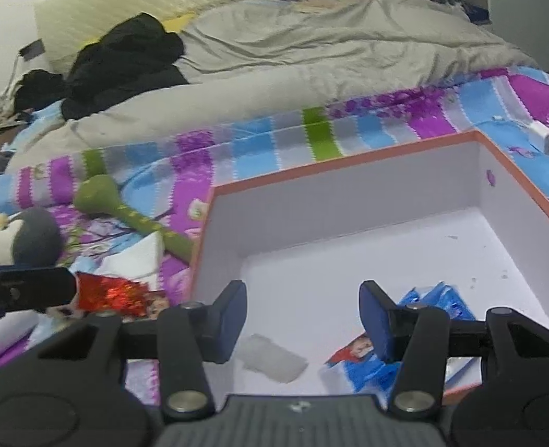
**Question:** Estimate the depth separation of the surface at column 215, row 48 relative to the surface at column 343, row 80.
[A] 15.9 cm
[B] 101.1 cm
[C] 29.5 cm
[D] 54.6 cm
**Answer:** C

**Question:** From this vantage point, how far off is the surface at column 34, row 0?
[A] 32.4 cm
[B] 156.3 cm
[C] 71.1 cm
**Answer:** B

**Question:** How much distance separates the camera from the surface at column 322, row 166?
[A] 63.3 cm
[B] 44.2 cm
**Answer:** B

